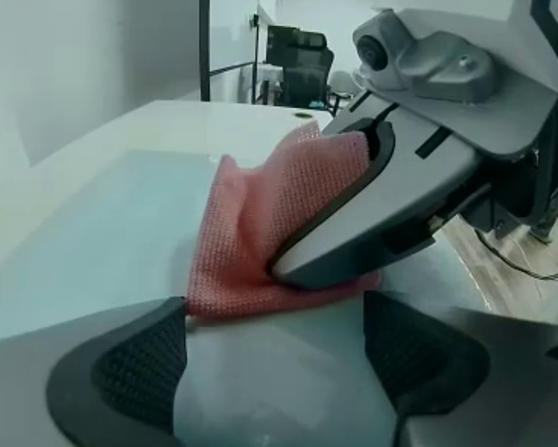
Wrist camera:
The range from the camera to the board at (107, 231) is 136 millimeters.
The range from the camera to the cloth at (259, 231) is 125 millimeters.
The range from the camera to the dark-framed panel at (233, 2) is 811 millimeters.
The range from the camera to the spot at pixel (242, 29) is 1078 millimeters.
The range from the camera to the spot at pixel (417, 57) is 85 millimeters.
The range from the camera to the spot at pixel (240, 3) is 936 millimeters.
Between the spot at pixel (76, 228) and the spot at pixel (187, 145), the one lying at greater depth is the spot at pixel (187, 145).
